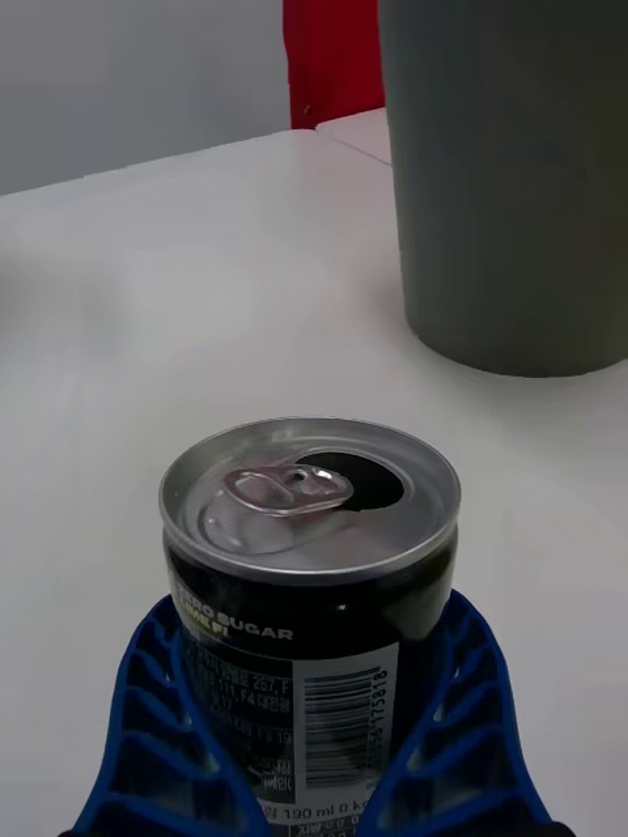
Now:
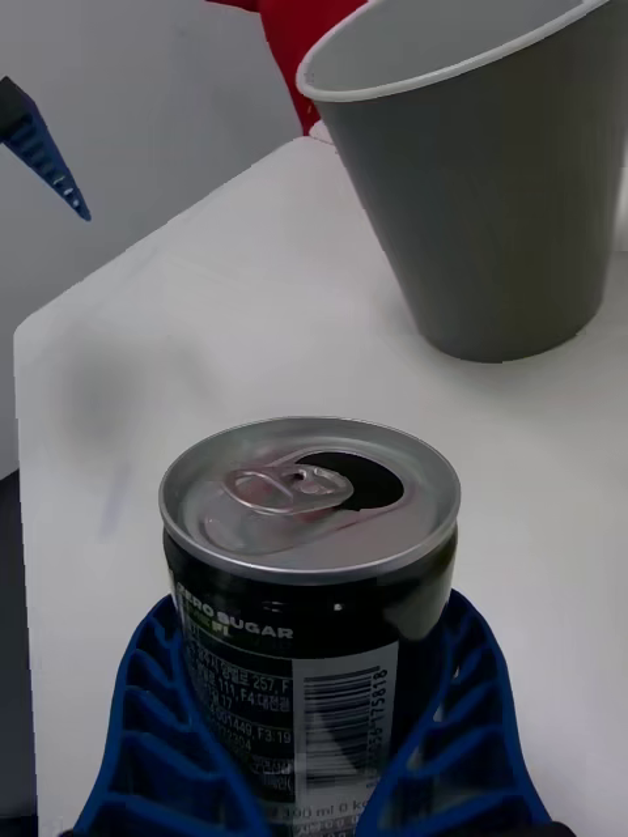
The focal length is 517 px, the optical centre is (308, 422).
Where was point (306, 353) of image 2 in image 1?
[253, 315]
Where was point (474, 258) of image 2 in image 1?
[538, 189]
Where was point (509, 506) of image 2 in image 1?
[513, 564]
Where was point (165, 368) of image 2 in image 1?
[62, 294]
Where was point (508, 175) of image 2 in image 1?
out of view
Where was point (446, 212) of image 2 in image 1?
[529, 91]
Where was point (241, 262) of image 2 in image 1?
[201, 214]
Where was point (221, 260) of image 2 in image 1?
[178, 208]
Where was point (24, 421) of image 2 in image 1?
out of view
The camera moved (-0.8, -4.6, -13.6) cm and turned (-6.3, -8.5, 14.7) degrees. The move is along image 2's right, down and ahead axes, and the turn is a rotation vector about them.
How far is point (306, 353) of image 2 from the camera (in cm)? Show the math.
In image 1: (253, 315)
Lens distortion: small
Without the rotation = (253, 315) rotated by (6.3, 8.5, -14.7) degrees = (295, 264)
Shift in y = 264 - 353 = -89 px
Pixels from centre = 264 - 422 = -158 px
Depth = (focal length * move down - pixels from centre * move ahead) / shift = (517 * (-4.6) - (-158) * (-13.6)) / (-89) = (-2378.2 - 2148.8) / (-89) = -4527 / (-89) = 50.9 cm
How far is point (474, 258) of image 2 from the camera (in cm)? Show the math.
In image 1: (538, 189)
Lens distortion: small
Without the rotation = (538, 189) rotated by (6.3, 8.5, -14.7) degrees = (569, 25)
Shift in y = 25 - 258 = -233 px
Pixels from centre = 25 - 422 = -397 px
Depth = (focal length * move down - pixels from centre * move ahead) / shift = (517 * (-4.6) - (-397) * (-13.6)) / (-233) = (-2378.2 - 5399.2) / (-233) = -7777.4 / (-233) = 33.4 cm
